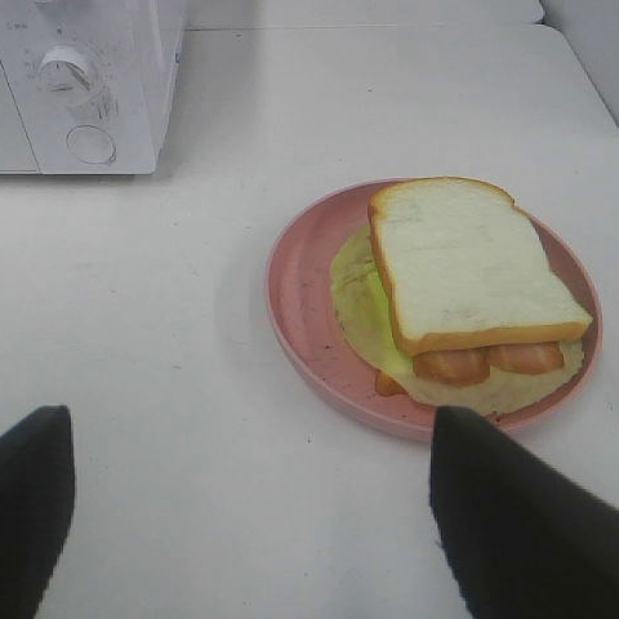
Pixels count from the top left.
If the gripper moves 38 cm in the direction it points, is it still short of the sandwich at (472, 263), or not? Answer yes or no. No
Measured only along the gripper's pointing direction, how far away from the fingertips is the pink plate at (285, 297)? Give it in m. 0.307 m or so.
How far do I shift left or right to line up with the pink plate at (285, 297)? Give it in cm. Around 2.9 cm right.
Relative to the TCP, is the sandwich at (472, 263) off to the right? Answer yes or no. Yes
